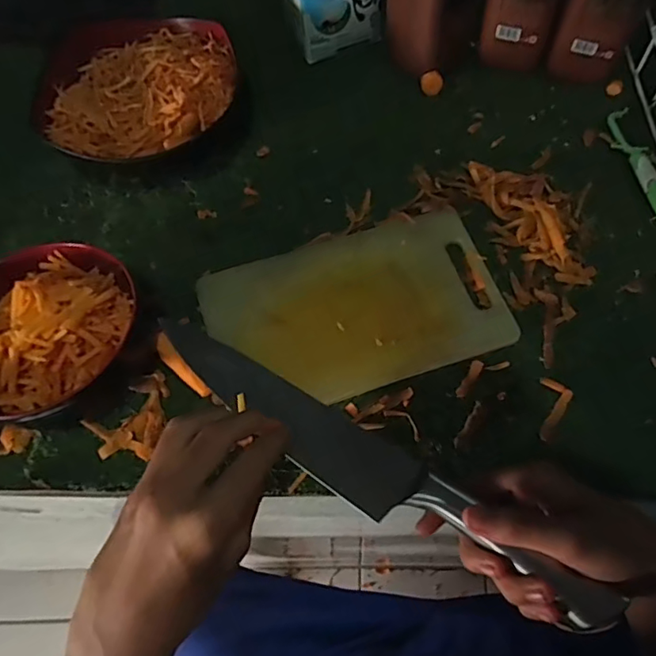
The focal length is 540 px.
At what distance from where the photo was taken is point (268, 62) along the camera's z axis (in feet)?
2.116

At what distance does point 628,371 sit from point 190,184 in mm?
440

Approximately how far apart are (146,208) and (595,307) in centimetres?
42.5

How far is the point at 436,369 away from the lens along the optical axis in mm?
430

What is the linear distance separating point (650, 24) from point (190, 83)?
0.488m

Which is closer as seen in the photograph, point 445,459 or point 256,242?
point 445,459

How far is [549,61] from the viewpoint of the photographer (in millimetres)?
586

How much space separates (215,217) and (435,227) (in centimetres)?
20.6

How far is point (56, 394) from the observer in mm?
418

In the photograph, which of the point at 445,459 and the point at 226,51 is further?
the point at 226,51

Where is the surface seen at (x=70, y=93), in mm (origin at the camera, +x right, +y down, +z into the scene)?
(-231, -212, 538)

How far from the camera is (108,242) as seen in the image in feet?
1.710

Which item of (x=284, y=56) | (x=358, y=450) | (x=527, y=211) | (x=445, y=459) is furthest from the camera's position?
(x=284, y=56)

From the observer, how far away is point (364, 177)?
1.784 feet

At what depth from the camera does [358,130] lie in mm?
573

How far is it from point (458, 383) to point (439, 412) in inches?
1.14

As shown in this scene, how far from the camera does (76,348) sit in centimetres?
41.6

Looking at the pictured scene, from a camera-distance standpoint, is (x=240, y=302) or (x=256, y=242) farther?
(x=256, y=242)

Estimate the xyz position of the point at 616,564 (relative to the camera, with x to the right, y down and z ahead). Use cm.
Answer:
(15.1, 12.4, 26.1)

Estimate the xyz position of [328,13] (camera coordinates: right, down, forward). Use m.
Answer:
(0.004, -0.325, 0.586)

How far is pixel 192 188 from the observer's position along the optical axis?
55.2cm

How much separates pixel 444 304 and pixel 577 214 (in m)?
0.174

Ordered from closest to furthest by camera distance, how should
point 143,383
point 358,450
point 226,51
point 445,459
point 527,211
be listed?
1. point 358,450
2. point 445,459
3. point 143,383
4. point 527,211
5. point 226,51
